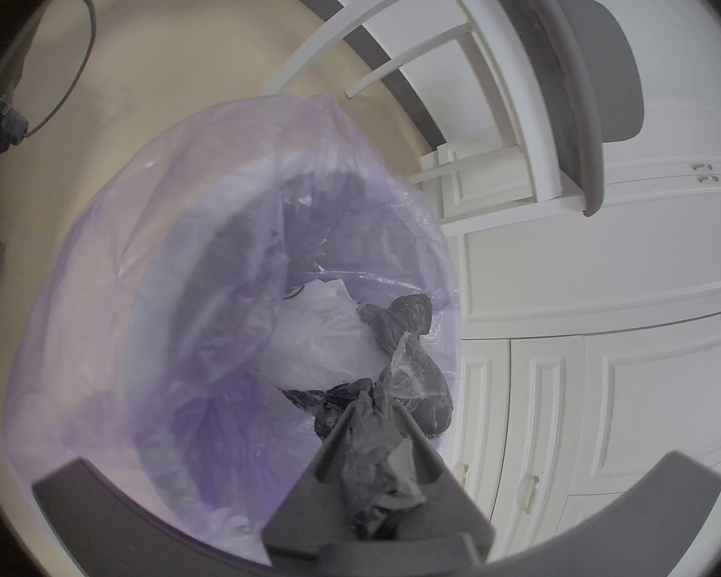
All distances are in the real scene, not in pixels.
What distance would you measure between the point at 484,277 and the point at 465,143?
0.577 metres

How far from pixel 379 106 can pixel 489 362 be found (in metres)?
0.912

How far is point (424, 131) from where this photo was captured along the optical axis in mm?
914

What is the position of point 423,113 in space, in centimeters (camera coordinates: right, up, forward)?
(28.8, 82.7, 82.4)

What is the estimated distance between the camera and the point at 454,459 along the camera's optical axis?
46.0 centimetres

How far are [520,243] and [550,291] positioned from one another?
0.515 ft

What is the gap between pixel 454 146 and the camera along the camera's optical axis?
29.38 inches

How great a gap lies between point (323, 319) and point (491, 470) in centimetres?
62.3

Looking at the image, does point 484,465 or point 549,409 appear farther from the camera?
point 484,465

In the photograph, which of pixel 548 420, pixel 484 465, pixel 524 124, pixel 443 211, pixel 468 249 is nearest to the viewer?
pixel 524 124

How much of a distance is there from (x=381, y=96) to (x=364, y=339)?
961 mm

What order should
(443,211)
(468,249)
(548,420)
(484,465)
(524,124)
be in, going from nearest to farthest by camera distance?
(524,124) → (548,420) → (484,465) → (468,249) → (443,211)

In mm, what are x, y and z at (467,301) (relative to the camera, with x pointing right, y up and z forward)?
(307, -36, 576)

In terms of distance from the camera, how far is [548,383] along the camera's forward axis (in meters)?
0.373

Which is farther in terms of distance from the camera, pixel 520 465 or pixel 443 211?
pixel 443 211

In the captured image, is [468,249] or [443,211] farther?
[443,211]

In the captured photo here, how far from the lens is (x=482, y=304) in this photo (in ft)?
1.782

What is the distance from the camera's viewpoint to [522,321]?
45.9 cm

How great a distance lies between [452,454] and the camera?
469 mm

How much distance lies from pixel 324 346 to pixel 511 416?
556 mm

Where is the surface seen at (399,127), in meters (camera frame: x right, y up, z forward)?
(0.148, 0.648, 0.741)

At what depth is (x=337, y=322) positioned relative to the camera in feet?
0.413

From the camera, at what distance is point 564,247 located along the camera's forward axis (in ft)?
1.374
